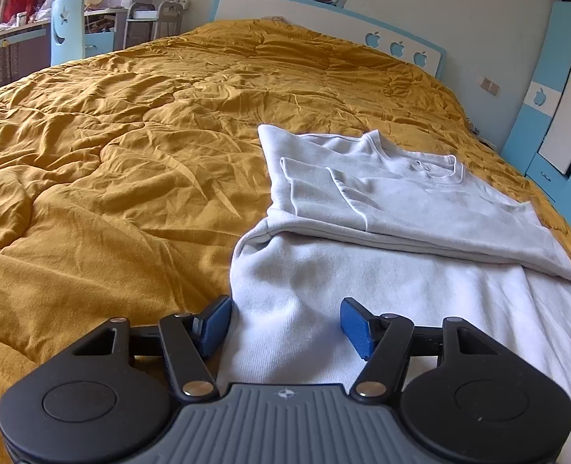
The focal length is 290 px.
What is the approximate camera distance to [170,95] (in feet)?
1.415

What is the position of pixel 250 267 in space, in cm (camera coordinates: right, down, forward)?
(-1.8, 1.9, 15.2)

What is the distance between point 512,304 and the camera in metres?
0.179

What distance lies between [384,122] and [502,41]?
6.447 feet

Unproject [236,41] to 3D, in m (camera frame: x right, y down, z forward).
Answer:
(-0.235, -0.907, 1.182)

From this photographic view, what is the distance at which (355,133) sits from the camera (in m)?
0.471

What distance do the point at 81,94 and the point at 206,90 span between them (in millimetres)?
225

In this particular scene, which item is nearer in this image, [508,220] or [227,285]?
[227,285]

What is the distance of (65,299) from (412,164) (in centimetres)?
46.2

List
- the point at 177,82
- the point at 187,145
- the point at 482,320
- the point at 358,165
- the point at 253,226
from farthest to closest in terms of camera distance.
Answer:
the point at 177,82 → the point at 358,165 → the point at 187,145 → the point at 253,226 → the point at 482,320

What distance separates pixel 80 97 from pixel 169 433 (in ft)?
1.614

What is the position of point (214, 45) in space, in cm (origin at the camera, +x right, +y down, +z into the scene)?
(-32.4, -85.0, 112.4)

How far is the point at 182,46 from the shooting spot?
1.047 meters

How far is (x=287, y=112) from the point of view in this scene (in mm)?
459

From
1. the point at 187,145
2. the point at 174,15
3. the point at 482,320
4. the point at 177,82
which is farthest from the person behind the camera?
the point at 174,15

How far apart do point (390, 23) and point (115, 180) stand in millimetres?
1994

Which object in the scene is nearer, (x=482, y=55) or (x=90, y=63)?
(x=90, y=63)

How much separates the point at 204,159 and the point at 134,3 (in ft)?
5.642

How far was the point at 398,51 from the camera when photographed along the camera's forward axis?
154.0cm

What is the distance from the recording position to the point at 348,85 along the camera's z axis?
113.3 centimetres

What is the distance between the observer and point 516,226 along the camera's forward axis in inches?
12.45

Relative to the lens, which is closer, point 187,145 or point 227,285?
point 227,285

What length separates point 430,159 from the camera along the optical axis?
458 millimetres
